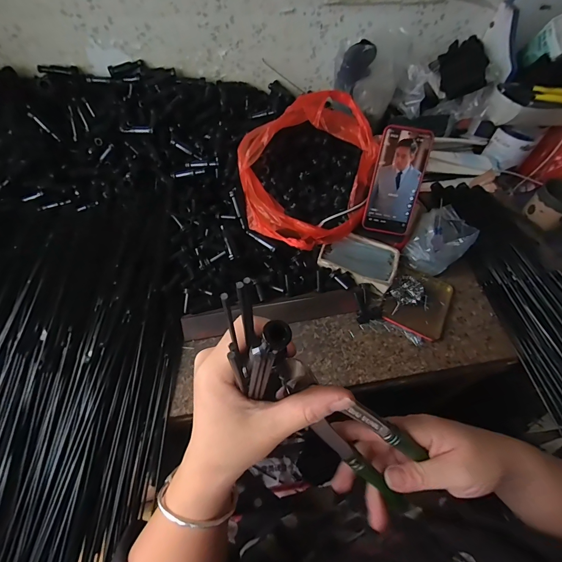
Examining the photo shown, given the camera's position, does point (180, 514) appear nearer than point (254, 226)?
Yes

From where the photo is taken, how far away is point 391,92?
26.83 inches

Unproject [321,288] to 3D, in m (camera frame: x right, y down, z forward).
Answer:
(0.066, 0.013, 0.538)

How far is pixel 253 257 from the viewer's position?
54.9 cm

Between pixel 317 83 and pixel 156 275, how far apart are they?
0.59 meters

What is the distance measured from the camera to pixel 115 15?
0.60 meters

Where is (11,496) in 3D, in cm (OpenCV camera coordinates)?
(-29.0, 23.1, 35.4)

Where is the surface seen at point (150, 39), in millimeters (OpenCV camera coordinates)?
(-255, -471, 640)

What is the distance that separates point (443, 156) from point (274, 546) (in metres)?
0.80

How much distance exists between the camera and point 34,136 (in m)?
0.60

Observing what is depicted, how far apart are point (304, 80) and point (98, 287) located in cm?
62.9

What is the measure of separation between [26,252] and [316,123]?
1.595 feet

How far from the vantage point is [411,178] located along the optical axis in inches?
20.59

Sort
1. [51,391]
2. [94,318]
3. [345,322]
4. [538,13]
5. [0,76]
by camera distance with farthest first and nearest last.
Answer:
[538,13] → [0,76] → [345,322] → [94,318] → [51,391]

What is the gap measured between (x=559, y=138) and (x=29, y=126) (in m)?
1.09

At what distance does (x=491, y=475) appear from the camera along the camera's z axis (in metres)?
0.24

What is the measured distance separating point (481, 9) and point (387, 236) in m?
0.56

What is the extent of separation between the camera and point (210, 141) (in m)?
0.62

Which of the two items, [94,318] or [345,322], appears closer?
[94,318]

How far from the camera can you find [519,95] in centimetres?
69.8

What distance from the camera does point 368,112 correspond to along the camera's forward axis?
2.263 feet

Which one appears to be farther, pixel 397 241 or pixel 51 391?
pixel 397 241

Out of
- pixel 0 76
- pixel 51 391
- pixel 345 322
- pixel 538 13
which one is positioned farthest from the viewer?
pixel 538 13
